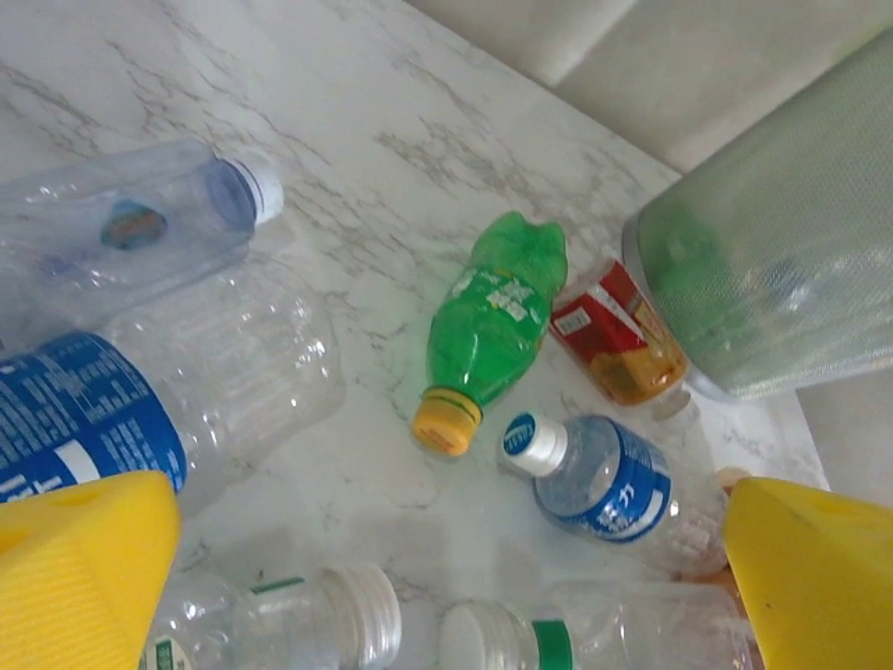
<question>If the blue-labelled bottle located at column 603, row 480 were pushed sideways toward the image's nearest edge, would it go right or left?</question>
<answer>right</answer>
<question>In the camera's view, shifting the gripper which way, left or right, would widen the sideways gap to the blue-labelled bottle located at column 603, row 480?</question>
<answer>left</answer>
